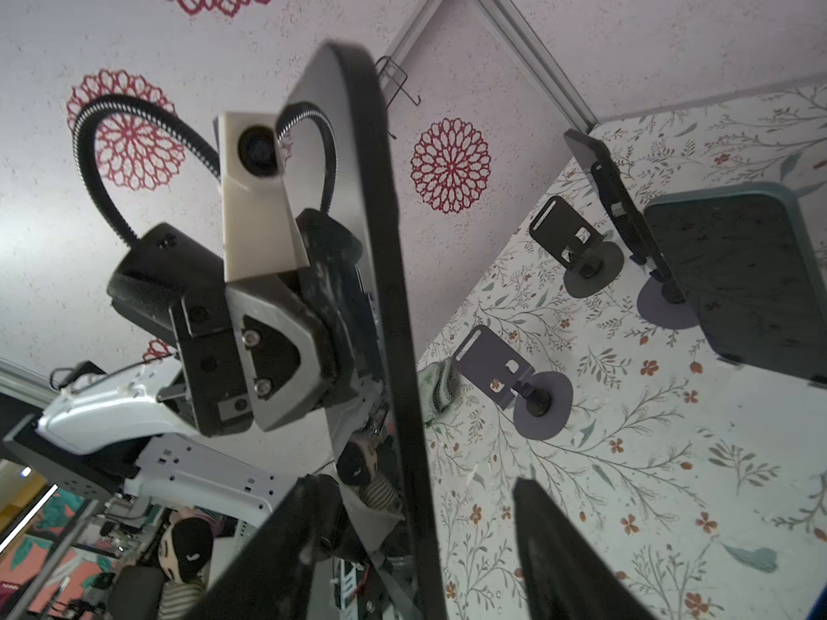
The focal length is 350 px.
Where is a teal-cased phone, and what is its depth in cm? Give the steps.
Position in the image: (740, 278)
Edges: (693, 310), (819, 270)
Size in the image = √((819 - 693)² + (310 - 270)²) = 132 px
True size ≈ 7.6 cm
Distance = focal length × true size / size in the image = 350 × 7.6 / 132 = 20.2 cm
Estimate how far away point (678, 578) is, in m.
0.248
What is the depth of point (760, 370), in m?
0.266
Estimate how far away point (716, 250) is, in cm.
20.4
